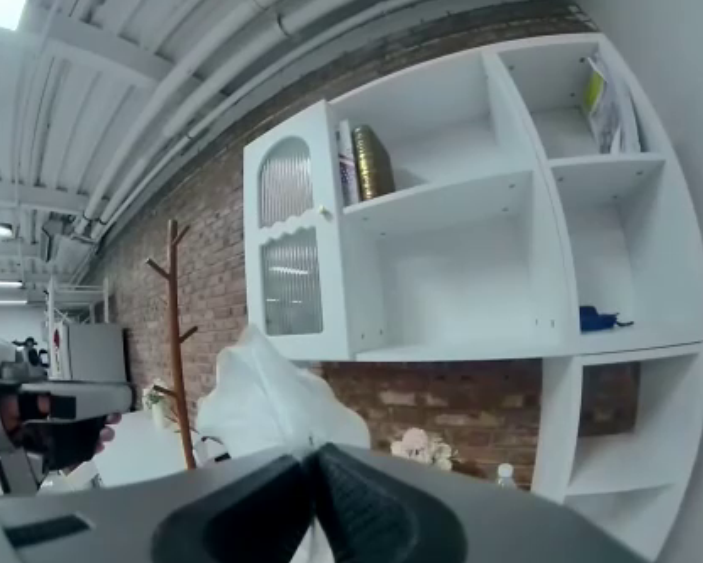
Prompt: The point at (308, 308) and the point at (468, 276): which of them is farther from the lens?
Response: The point at (468, 276)

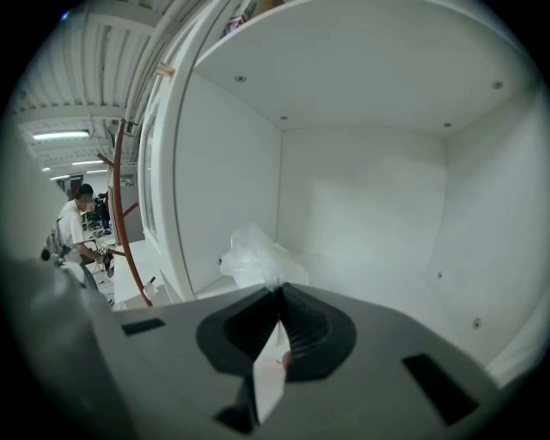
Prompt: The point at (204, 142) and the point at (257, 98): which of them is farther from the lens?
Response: The point at (257, 98)

